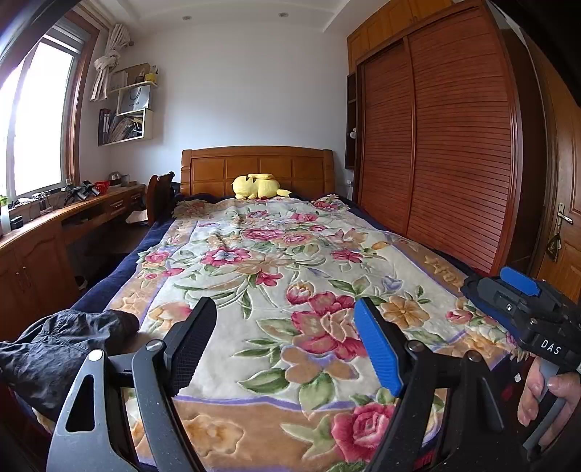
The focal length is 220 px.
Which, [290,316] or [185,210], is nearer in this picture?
[290,316]

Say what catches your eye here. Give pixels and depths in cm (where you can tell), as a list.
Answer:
- wooden headboard [254, 167]: 180.5 cm
- yellow plush toy [258, 185]: 167.1 cm
- slatted wardrobe [436, 145]: 84.8 cm
- flowered blanket [291, 261]: 85.6 cm
- desk [55, 225]
- dark crumpled garment [62, 349]

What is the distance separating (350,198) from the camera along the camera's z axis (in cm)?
207.1

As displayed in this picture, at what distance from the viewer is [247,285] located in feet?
2.288

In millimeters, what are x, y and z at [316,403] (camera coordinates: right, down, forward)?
(56, 272, 316)

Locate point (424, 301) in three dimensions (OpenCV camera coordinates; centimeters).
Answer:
(43.9, 17.1, 59.1)

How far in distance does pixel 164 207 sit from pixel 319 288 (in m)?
1.252

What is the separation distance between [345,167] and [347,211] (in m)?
0.630

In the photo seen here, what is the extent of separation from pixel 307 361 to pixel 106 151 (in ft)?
7.419

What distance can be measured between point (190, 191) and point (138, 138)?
687mm

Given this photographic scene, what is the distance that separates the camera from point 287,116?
68.63 inches

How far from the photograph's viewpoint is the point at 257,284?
704 millimetres

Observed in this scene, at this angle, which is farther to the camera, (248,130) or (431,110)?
(248,130)

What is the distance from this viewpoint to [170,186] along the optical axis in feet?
4.851

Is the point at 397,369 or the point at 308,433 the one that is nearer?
the point at 397,369

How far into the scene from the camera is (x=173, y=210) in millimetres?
1430

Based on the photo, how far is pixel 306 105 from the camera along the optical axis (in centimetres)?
172.3

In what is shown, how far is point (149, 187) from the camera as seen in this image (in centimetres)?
109.7
